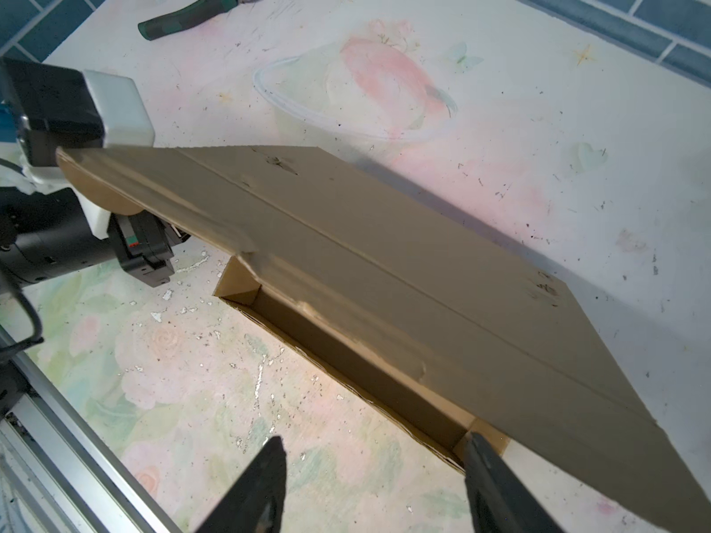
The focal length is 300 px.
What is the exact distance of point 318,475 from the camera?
0.288 meters

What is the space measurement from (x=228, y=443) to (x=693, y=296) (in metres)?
0.497

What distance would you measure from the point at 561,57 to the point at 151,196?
1.589 feet

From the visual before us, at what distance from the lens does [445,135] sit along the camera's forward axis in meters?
0.372

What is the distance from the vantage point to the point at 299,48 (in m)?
0.436

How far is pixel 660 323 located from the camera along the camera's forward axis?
0.286 m

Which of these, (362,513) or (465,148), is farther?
(465,148)

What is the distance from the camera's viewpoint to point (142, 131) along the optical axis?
15.6 centimetres

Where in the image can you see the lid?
(398,258)

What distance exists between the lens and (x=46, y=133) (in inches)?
5.29

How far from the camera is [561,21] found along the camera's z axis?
39.6cm

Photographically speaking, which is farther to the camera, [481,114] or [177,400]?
[481,114]

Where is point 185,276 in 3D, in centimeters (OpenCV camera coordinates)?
(-19.8, 1.2, 36.3)

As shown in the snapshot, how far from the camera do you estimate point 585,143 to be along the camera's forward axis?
34.7 cm

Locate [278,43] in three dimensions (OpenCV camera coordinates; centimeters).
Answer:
(-10.7, -29.4, 44.3)

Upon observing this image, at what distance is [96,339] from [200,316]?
124 mm

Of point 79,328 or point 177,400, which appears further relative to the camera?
point 79,328

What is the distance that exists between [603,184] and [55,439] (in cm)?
65.7
